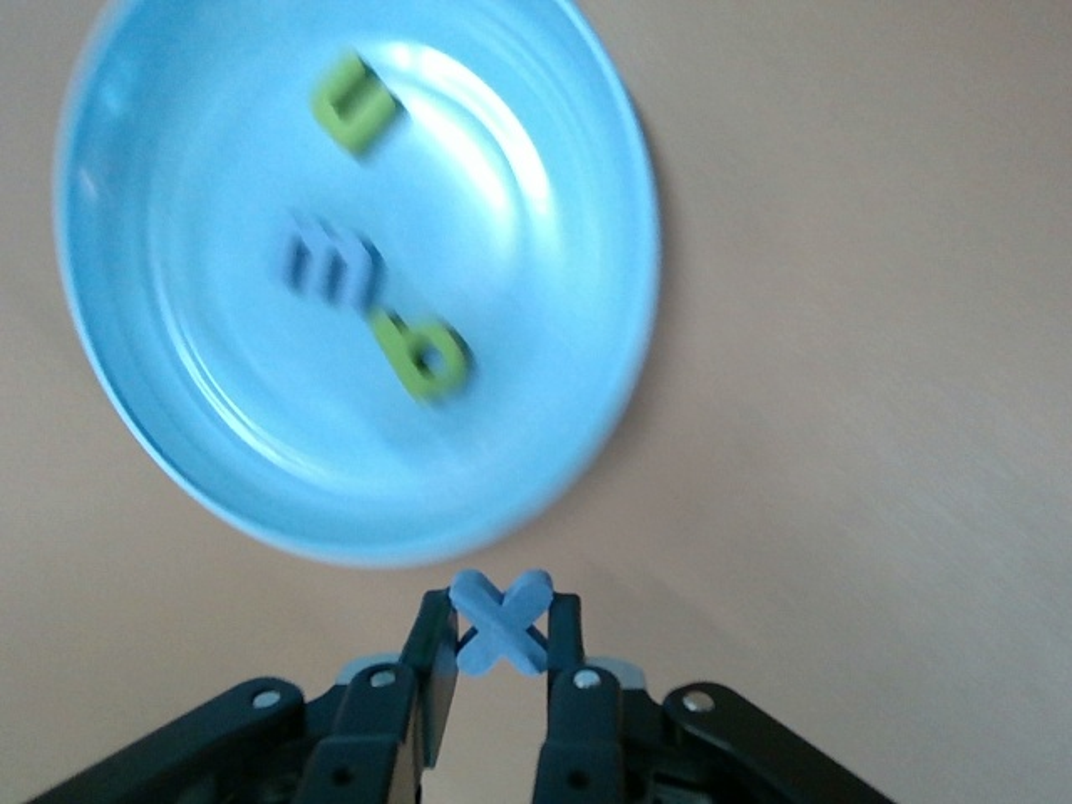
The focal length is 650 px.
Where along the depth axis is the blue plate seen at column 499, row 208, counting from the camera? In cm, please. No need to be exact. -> Its depth is about 20 cm.
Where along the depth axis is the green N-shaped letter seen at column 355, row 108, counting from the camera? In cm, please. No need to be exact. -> Its depth is about 20 cm.
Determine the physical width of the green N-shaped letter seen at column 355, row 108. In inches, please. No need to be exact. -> 1 in wide.
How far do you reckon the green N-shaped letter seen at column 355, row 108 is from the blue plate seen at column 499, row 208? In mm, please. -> Just about 56 mm.
